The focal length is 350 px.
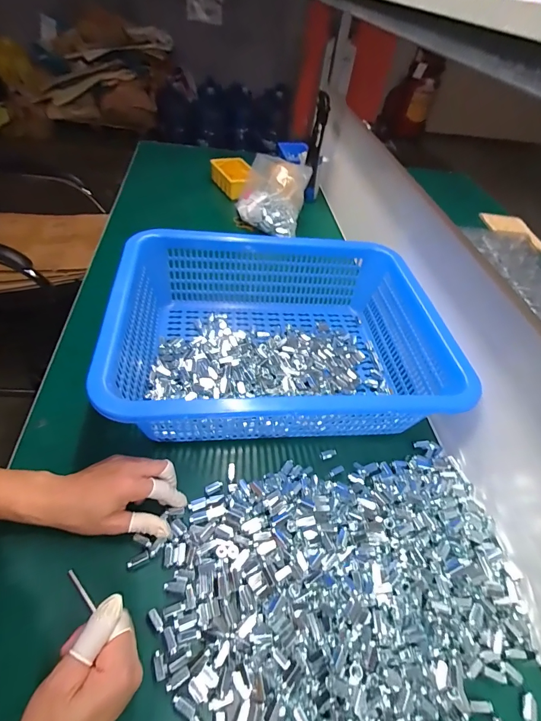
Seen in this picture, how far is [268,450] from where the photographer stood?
492 mm

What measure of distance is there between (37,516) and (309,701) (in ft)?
0.995

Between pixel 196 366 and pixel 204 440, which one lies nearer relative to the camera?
pixel 204 440

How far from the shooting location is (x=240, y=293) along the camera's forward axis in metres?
0.659

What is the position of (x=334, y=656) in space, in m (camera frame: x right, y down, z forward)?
(0.059, 0.272, 0.326)

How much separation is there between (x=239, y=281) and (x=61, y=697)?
556 mm

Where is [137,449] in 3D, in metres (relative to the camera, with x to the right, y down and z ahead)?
(-0.172, 0.115, 0.461)

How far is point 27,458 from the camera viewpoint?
1.412ft

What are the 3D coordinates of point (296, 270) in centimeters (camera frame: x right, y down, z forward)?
(4.8, -16.3, 64.4)

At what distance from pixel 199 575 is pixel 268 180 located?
82.5 cm

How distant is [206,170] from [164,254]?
58.0 centimetres

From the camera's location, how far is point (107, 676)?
0.878 feet

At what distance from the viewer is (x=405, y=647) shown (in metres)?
0.337

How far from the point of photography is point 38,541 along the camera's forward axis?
0.375 metres

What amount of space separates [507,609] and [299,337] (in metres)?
0.442

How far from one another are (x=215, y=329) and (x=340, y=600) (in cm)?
42.7

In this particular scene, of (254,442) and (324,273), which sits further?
(324,273)

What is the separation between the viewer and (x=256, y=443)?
499 millimetres

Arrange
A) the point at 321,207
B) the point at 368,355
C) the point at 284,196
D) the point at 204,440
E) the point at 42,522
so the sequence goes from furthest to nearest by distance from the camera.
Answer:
the point at 321,207 → the point at 284,196 → the point at 368,355 → the point at 204,440 → the point at 42,522

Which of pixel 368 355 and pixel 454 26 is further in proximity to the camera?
pixel 368 355

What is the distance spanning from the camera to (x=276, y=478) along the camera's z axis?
45.2cm

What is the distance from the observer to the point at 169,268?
608 mm

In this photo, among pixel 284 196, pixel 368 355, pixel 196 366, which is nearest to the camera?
pixel 196 366
